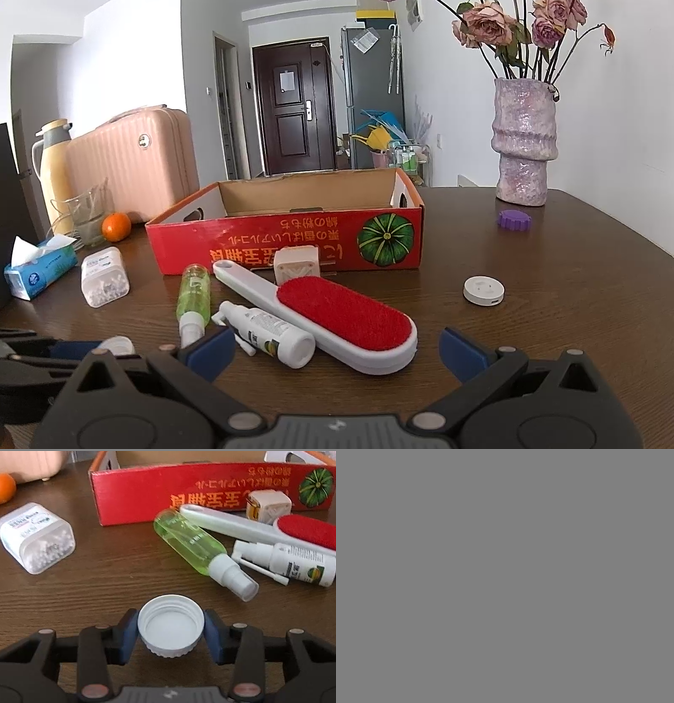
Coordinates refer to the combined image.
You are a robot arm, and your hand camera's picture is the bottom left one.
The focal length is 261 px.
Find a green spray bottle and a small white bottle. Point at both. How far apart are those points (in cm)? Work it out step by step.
Green spray bottle: pixel (191, 546), depth ~ 22.9 cm
Small white bottle: pixel (296, 562), depth ~ 20.8 cm
Gap in the image plane ~ 9.2 cm
Depth gap = 22.9 - 20.8 = 2.1 cm
Total distance = sqrt(gap in the image plane**2 + depth gap**2) = sqrt(9.2**2 + 2.1**2) = 9.4 cm
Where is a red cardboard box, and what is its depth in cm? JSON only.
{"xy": [208, 490], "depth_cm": 29.9}
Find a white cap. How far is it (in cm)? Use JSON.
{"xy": [171, 625], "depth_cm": 14.5}
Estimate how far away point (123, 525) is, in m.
0.31
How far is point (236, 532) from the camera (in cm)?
26.3
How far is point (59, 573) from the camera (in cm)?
24.5
